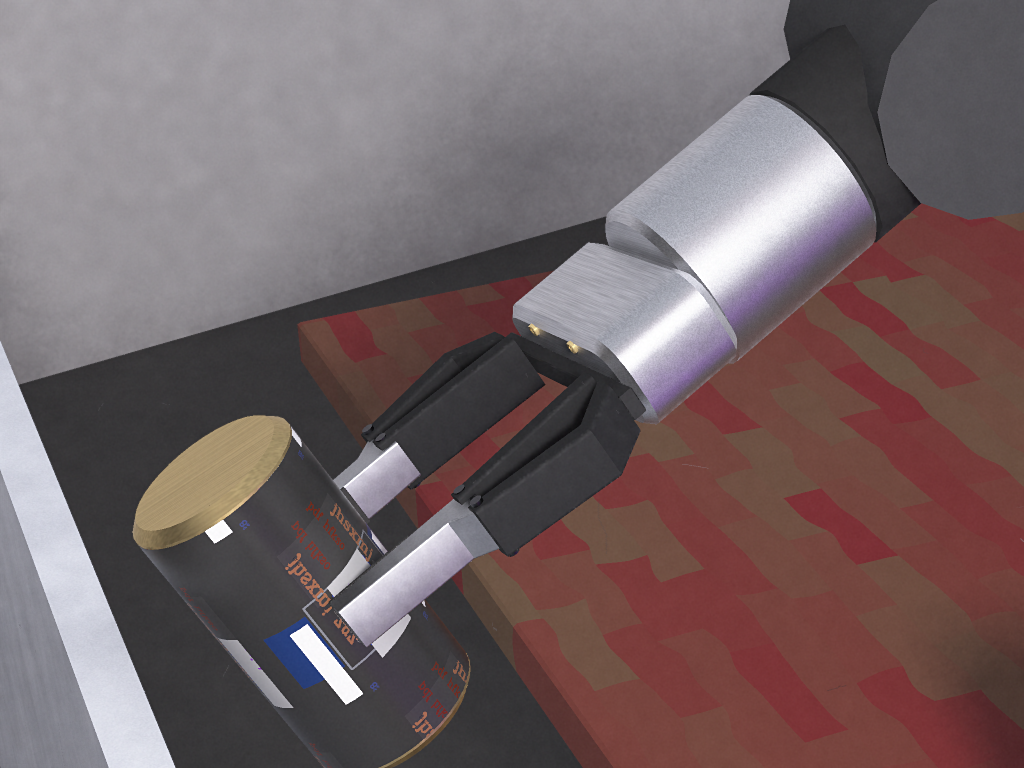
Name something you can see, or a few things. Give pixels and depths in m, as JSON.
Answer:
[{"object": "can", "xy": [278, 584], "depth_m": 0.747}]

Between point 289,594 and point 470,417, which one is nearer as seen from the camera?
point 289,594

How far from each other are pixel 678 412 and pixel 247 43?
216.0 centimetres

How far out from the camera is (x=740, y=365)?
52.39 inches

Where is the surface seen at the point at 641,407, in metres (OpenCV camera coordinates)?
(0.045, 0.008, 0.765)

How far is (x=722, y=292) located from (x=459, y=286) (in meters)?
2.78

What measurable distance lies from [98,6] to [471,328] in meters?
1.93

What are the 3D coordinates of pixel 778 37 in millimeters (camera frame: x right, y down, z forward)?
(461, -599, 3841)

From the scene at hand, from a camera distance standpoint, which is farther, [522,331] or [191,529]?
[522,331]

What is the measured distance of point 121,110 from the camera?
325.1 cm

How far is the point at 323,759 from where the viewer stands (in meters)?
0.79

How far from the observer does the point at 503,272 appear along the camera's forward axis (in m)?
3.60

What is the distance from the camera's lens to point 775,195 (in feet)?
2.60

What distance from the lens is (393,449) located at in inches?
32.54

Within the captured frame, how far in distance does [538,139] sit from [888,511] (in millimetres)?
2537

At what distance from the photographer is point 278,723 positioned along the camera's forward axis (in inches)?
98.82

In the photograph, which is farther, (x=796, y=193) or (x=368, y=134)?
(x=368, y=134)

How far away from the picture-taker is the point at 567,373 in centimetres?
79.9
